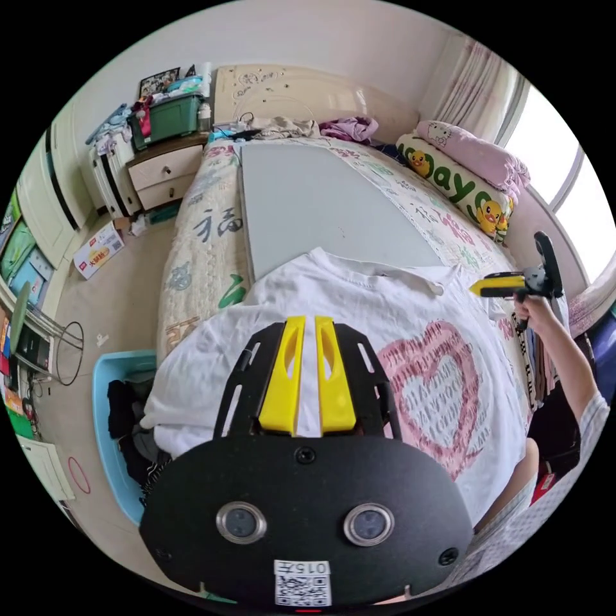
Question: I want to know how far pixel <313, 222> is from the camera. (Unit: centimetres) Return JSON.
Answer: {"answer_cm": 35.5}

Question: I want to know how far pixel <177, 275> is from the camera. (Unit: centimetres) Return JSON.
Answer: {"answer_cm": 27.4}

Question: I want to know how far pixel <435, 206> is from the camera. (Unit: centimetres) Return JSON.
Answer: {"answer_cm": 65.4}

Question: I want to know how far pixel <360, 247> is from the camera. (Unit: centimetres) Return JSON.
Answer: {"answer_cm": 34.1}

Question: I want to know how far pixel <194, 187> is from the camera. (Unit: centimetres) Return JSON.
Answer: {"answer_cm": 41.6}

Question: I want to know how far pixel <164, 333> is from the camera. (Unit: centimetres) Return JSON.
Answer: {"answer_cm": 22.7}

